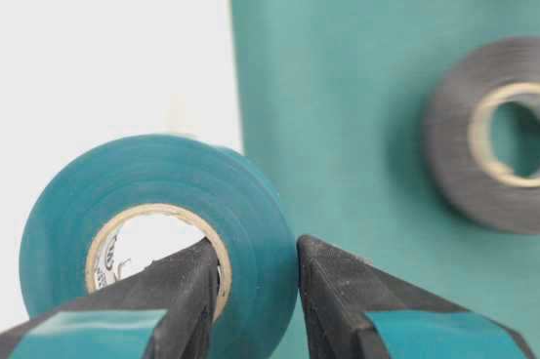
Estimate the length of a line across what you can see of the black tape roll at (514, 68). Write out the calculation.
Real span ≈ 6.5 cm
Edges: (492, 43), (492, 226)
Apparent span = 226 - 43 = 183 px
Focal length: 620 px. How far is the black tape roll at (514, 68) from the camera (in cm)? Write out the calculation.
Distance = focal length · real span / apparent span = 620 · 6.5 / 183 = 22.0 cm
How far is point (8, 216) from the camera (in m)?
0.25
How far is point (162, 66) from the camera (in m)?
0.24
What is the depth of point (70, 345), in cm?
8.0
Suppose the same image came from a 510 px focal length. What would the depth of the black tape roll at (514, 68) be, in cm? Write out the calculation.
Distance = focal length · real span / apparent span = 510 · 6.5 / 183 = 18.1 cm
